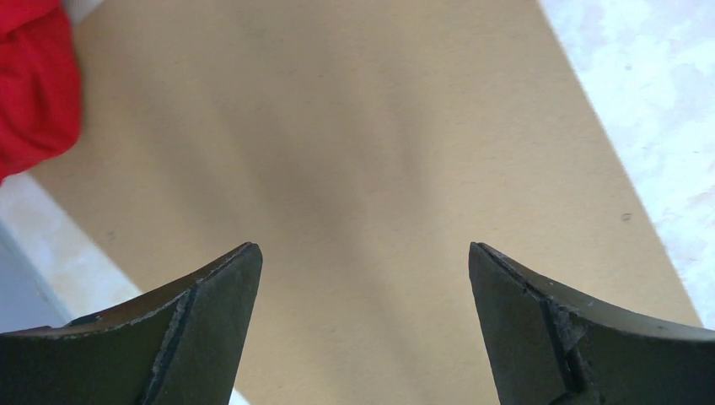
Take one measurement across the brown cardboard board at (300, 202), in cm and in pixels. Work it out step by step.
Real size ≈ 37.4 cm
Opposite edges: (60, 202), (638, 202)
Size in pixels = 638 - 60 = 578 px
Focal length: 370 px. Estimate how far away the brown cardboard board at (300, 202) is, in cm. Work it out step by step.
Depth = focal length · real size / size in pixels = 370 · 37.4 / 578 = 23.9 cm
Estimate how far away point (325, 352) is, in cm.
26.1
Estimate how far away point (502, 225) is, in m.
0.238
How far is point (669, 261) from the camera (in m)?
0.247
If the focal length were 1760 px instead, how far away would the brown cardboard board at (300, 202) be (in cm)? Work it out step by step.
Depth = focal length · real size / size in pixels = 1760 · 37.4 / 578 = 113.9 cm
